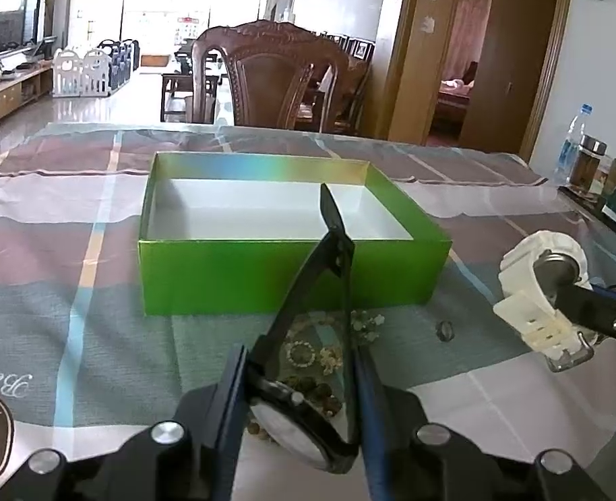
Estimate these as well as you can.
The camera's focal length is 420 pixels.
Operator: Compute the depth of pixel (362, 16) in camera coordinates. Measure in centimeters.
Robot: Close to 291.5 centimeters.
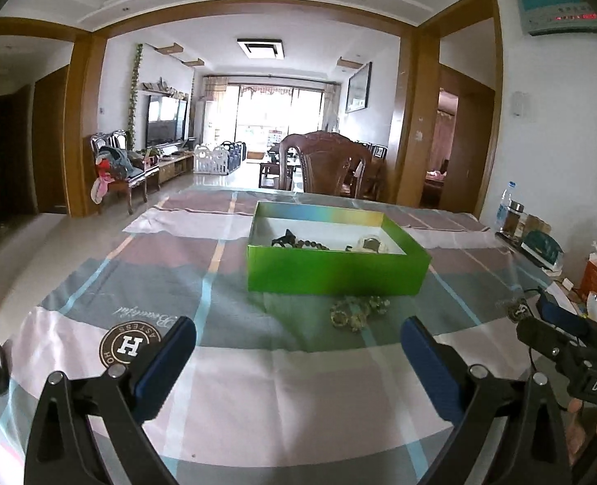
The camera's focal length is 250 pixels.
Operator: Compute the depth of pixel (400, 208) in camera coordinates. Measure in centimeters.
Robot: Close to 89.5 centimeters.
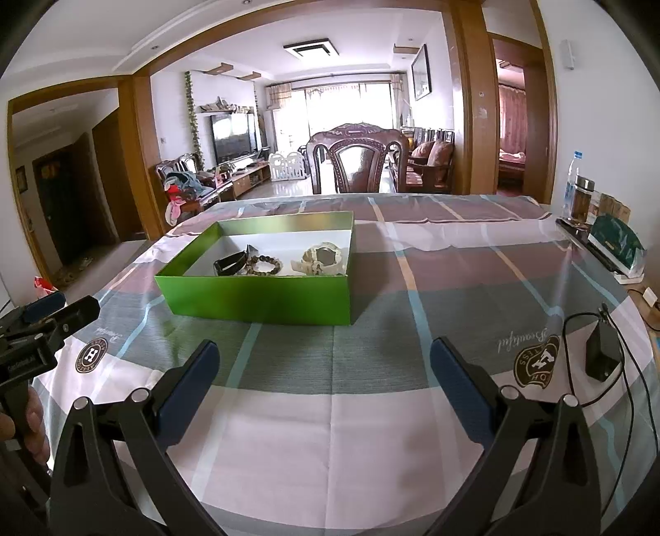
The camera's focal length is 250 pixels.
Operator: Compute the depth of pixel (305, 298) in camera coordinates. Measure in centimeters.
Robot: Close to 28.6 centimeters.
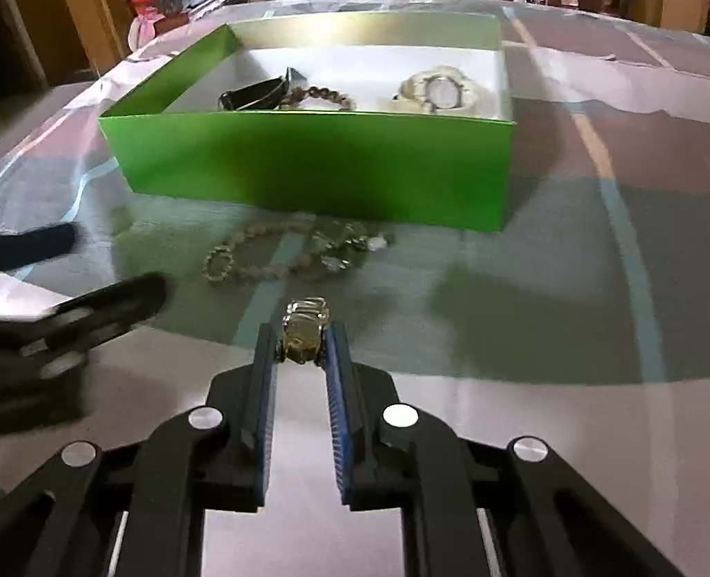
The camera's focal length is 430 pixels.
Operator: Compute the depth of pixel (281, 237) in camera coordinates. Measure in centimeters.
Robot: Close to 25.6 centimeters.
